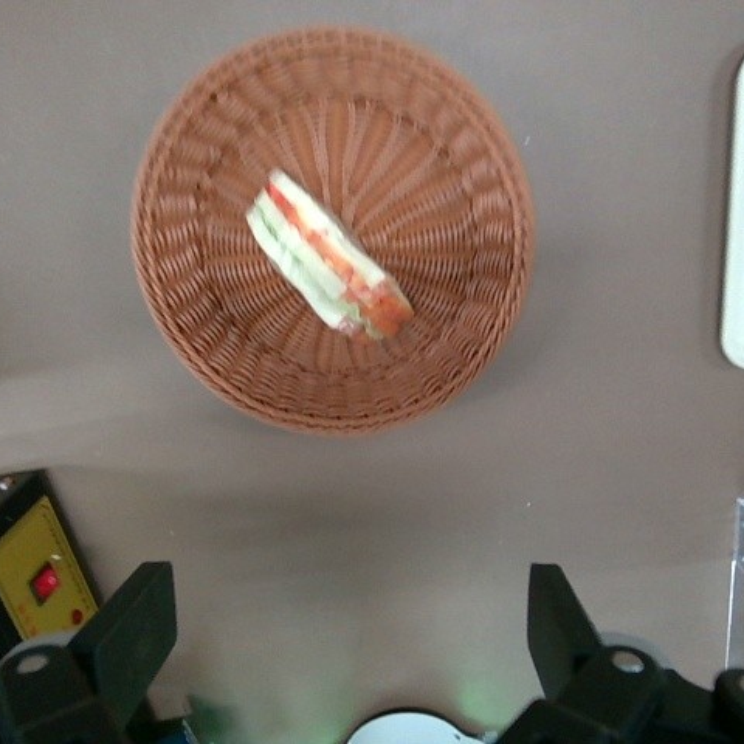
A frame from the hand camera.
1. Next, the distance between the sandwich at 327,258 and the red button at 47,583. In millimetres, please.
398 millimetres.
